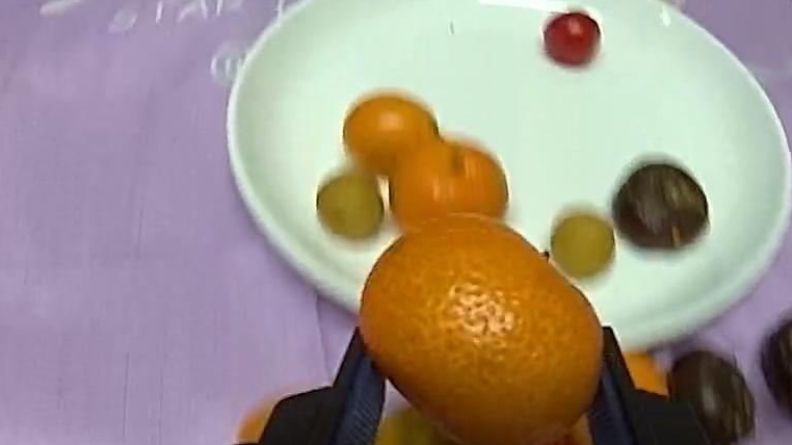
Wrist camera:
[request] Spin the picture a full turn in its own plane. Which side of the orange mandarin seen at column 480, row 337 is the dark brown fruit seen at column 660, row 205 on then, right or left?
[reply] Right
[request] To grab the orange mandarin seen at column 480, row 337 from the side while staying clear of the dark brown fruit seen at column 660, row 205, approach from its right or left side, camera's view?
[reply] Left
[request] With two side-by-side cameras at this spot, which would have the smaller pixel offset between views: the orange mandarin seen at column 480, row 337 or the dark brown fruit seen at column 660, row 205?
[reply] The dark brown fruit
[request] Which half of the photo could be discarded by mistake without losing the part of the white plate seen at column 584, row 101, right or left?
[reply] Left
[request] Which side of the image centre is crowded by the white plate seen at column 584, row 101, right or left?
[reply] Right
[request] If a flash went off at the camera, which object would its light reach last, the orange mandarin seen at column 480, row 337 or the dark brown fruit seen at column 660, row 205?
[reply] The dark brown fruit
